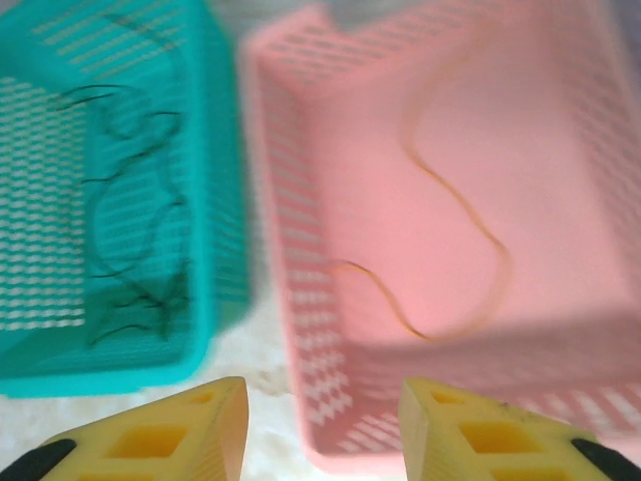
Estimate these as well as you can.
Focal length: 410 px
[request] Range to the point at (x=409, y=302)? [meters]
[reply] 0.302 m.
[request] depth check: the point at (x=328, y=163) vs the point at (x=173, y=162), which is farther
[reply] The point at (x=173, y=162).
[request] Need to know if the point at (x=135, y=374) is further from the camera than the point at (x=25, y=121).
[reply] No.
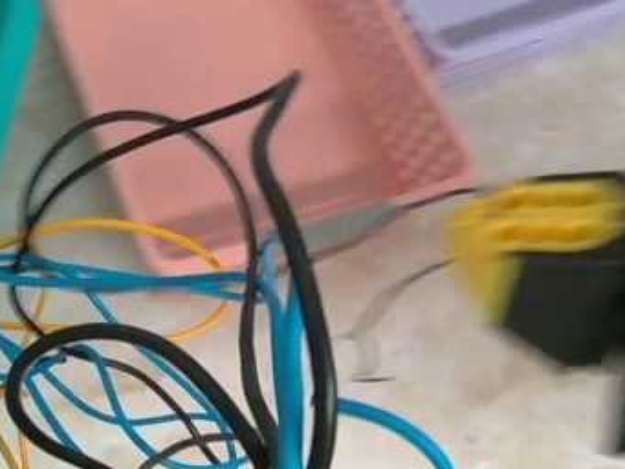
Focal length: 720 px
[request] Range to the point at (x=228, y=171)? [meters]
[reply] 0.481 m.
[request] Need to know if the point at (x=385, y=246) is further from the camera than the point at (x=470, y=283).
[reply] Yes.
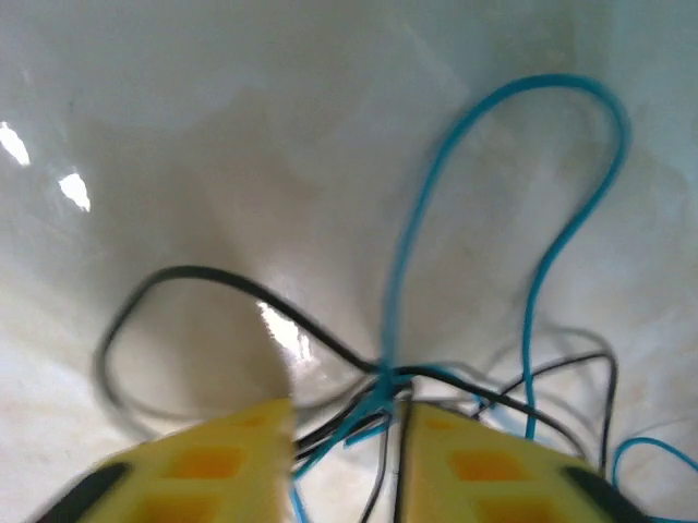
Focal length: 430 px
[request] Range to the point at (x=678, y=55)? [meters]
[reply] 0.073 m.
